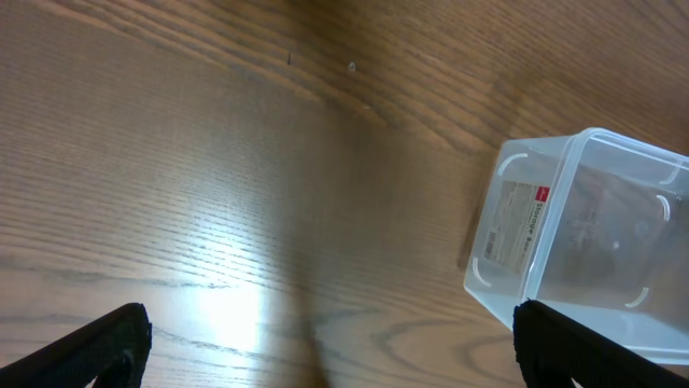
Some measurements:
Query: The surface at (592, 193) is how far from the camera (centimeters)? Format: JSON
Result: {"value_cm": 40.7}
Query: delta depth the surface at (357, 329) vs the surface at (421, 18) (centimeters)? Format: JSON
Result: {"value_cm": 6.5}
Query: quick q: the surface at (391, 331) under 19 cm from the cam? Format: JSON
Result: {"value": false}
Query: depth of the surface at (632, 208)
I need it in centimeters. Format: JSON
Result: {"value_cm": 43.1}
